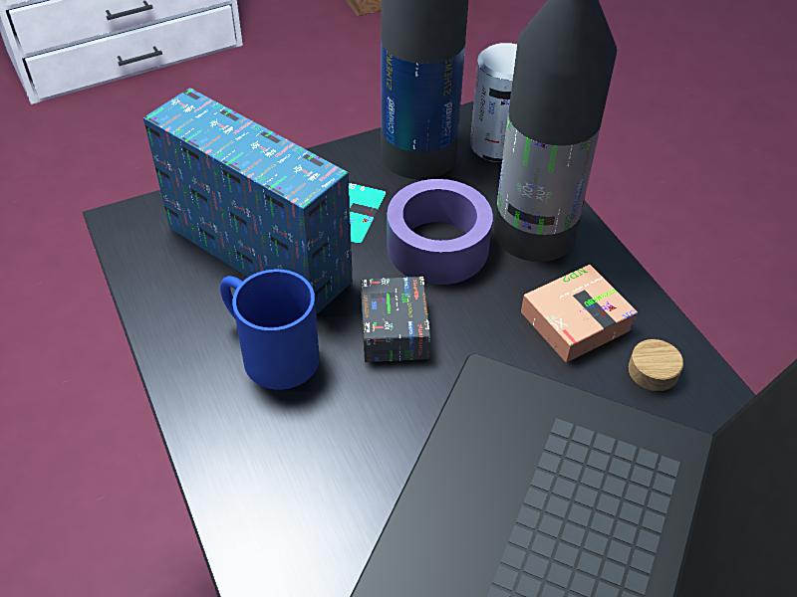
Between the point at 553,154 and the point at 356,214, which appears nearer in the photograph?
the point at 553,154

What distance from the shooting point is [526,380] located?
33.50 inches

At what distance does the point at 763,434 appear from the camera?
701mm

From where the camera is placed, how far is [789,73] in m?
2.509

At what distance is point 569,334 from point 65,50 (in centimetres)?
186.9

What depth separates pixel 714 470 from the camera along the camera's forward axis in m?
0.765

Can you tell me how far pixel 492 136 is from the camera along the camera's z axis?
1.041 metres

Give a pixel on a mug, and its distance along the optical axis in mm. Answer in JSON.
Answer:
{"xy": [275, 307], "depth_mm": 873}

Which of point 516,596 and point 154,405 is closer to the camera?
point 516,596

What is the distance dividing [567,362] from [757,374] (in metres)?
1.104

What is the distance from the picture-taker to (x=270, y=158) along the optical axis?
0.844m

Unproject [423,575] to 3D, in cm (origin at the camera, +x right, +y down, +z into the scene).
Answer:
(2.0, 21.7, 72.5)

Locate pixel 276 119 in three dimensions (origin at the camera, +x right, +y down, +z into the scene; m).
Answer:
(-0.309, -0.453, 2.346)

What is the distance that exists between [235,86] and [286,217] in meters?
1.714

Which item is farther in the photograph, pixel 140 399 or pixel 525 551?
pixel 140 399

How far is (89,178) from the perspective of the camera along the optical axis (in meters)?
2.190

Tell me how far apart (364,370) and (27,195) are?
155.4cm

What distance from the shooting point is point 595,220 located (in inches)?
39.76
